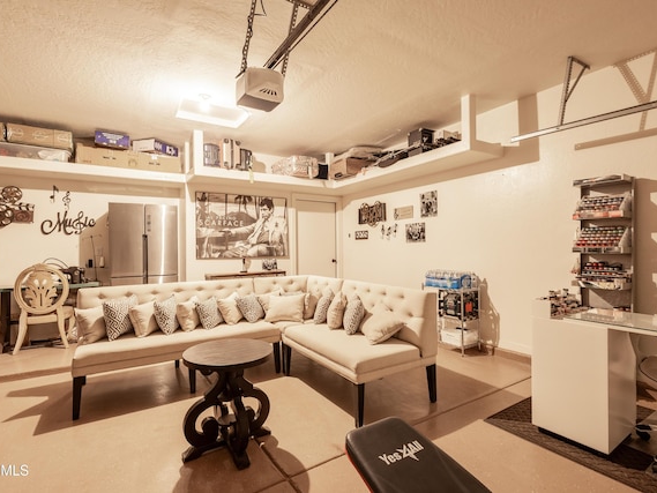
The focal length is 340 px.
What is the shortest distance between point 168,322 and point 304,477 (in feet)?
6.10

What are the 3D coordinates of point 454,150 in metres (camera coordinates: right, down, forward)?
(1.37, -1.05, 3.74)

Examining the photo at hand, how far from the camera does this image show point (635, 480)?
180 centimetres

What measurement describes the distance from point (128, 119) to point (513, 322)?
521 cm

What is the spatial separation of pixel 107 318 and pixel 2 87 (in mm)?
2601

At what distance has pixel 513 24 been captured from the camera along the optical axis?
251 cm

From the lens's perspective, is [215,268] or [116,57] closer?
[116,57]

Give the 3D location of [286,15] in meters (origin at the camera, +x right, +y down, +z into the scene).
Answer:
(-0.29, -1.61, 2.34)

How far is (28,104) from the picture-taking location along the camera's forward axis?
143 inches

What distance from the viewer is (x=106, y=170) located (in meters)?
4.43

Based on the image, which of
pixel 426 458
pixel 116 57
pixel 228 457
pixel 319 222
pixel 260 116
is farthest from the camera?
pixel 319 222

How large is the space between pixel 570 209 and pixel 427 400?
2.31 metres

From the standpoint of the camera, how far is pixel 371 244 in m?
5.76

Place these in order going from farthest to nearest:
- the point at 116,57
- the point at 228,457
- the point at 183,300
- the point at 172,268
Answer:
the point at 172,268 > the point at 183,300 > the point at 116,57 > the point at 228,457

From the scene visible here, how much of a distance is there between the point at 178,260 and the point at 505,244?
4.49 meters

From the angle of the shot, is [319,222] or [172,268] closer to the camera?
[172,268]

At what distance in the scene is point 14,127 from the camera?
3.94 m

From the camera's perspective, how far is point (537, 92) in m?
3.61

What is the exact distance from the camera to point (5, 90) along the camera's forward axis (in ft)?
10.8

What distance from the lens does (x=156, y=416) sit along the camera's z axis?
8.15 feet

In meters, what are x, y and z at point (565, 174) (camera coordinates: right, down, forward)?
(2.32, -0.70, 3.39)

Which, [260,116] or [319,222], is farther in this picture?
[319,222]

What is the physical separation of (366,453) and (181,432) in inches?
65.5
